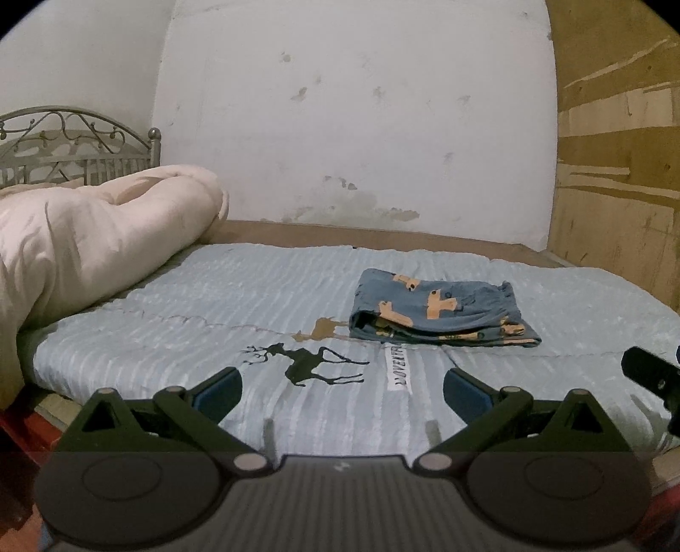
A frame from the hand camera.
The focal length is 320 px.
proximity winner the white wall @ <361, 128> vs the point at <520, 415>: point at <520, 415>
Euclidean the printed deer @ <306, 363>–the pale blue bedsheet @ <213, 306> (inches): 8.0
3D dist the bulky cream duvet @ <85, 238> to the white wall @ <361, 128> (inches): 54.2
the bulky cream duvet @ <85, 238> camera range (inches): 13.7
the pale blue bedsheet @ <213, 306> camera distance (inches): 16.0
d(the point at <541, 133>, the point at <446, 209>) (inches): 28.2
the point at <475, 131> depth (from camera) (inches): 52.3
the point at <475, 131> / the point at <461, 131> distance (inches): 2.9
